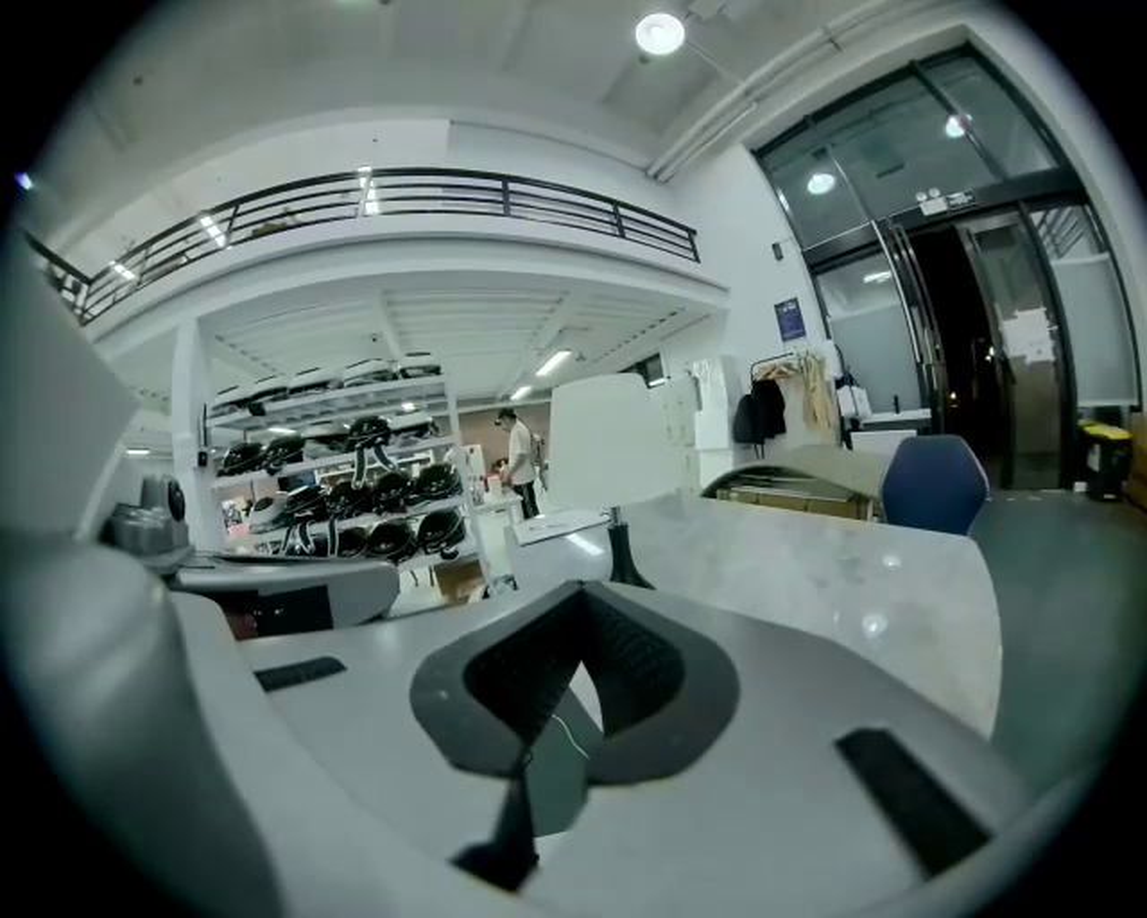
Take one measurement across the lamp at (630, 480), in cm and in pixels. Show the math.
Actual span ≈ 18.0 cm
Edges: (551, 480), (678, 480)
Span in pixels = 678 - 551 = 127 px
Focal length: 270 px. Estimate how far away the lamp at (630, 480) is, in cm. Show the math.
Depth = focal length × actual span / span in pixels = 270 × 18.0 / 127 = 38.3 cm
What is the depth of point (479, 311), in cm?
279.9
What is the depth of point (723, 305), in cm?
300.7
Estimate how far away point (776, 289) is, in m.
2.46
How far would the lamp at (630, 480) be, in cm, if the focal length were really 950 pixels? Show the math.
Depth = focal length × actual span / span in pixels = 950 × 18.0 / 127 = 134.6 cm
